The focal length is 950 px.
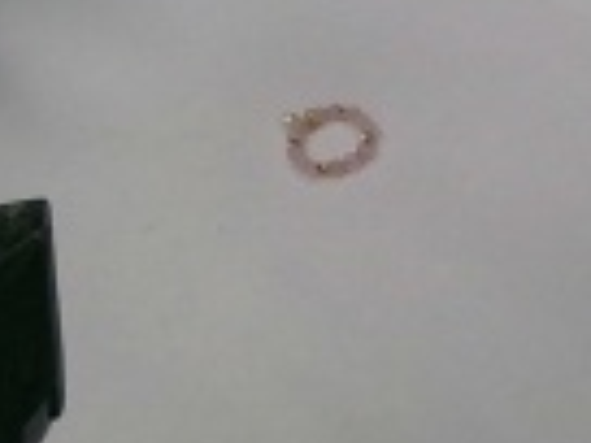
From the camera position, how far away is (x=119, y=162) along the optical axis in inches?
11.63

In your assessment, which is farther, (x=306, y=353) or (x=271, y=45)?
(x=271, y=45)

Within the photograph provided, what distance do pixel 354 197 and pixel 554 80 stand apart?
0.214 ft

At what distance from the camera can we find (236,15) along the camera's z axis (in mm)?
329

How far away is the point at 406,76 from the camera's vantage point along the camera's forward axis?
0.28 m

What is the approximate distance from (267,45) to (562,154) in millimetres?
114

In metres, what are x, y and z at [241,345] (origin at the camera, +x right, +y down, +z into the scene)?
(-0.012, 0.030, 0.233)

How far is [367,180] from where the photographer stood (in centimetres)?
25.5

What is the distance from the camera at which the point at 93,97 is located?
1.061 feet

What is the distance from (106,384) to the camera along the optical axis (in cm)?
24.0

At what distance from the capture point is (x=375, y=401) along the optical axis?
0.21 meters

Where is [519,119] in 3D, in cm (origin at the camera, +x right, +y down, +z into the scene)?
(6.1, -2.8, 25.0)

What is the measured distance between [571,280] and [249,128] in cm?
11.4

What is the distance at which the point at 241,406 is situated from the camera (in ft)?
0.73

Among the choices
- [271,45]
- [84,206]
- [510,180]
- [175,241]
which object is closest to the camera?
[510,180]

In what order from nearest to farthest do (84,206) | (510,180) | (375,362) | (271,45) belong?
1. (375,362)
2. (510,180)
3. (84,206)
4. (271,45)

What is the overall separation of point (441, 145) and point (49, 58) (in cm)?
16.2

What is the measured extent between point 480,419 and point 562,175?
0.228ft

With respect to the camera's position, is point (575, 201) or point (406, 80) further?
point (406, 80)

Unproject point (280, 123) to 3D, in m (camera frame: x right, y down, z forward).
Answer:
(-0.004, -0.029, 0.283)

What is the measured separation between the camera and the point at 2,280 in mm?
76

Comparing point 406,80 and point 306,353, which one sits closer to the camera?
point 306,353

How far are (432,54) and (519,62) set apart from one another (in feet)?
0.09
